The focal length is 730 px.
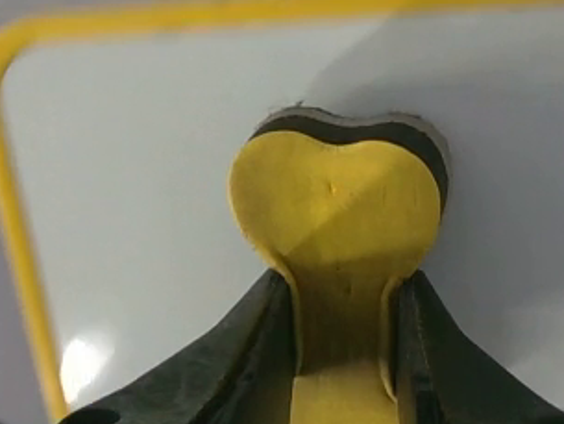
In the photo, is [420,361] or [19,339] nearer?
[420,361]

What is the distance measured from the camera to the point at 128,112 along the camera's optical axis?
15.1 centimetres

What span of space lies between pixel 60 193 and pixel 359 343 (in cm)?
7.3

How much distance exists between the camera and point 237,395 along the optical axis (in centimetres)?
8.9

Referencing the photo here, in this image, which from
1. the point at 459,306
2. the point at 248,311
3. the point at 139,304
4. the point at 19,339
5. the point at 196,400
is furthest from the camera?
the point at 19,339

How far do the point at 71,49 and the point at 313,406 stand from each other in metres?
0.085

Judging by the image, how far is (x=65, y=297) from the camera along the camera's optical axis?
173 mm

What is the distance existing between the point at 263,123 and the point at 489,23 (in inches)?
1.70

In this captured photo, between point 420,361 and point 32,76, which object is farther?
point 32,76

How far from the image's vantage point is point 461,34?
0.125 meters

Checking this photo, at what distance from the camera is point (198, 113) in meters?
0.147

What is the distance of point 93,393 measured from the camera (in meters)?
0.180

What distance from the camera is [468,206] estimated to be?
5.39 inches

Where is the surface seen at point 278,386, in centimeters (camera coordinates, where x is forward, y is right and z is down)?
(11.9, 0.0, 2.8)

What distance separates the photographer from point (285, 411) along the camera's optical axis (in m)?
0.128

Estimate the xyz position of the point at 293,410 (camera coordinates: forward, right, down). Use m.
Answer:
(0.145, 0.002, 0.039)

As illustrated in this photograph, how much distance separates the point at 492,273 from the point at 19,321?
2.006 ft
